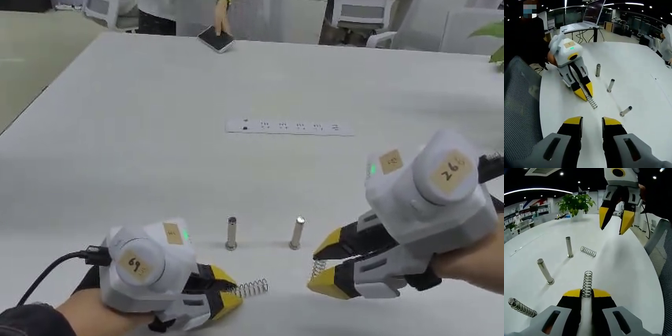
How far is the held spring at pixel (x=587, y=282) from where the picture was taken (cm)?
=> 13.6 cm
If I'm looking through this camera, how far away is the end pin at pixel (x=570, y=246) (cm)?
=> 18.9 cm
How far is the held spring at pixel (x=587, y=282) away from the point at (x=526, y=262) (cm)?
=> 21.3 cm
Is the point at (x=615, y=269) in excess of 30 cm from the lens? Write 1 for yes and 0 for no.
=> 0
